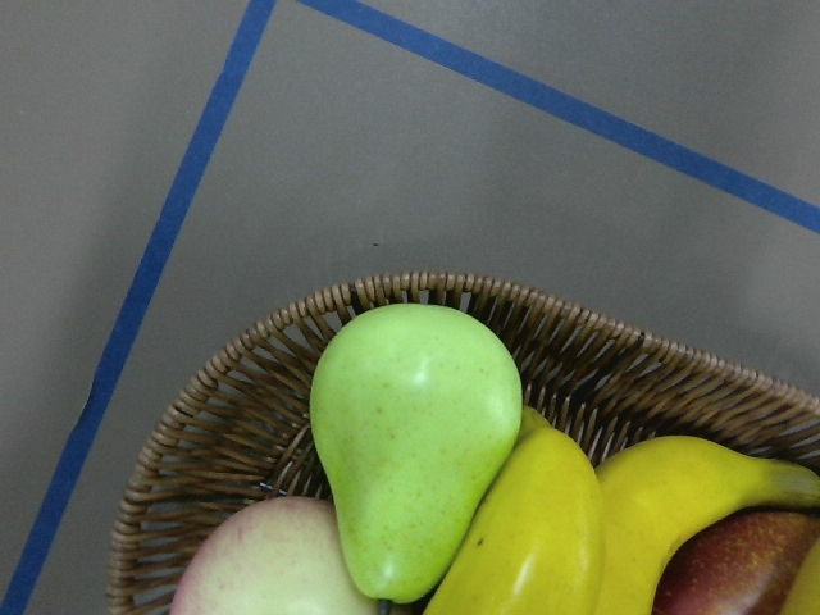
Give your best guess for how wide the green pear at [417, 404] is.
About 60 millimeters.

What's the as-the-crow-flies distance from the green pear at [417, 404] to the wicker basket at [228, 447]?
They're about 96 millimeters apart.

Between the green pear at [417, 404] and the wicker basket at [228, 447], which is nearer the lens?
the green pear

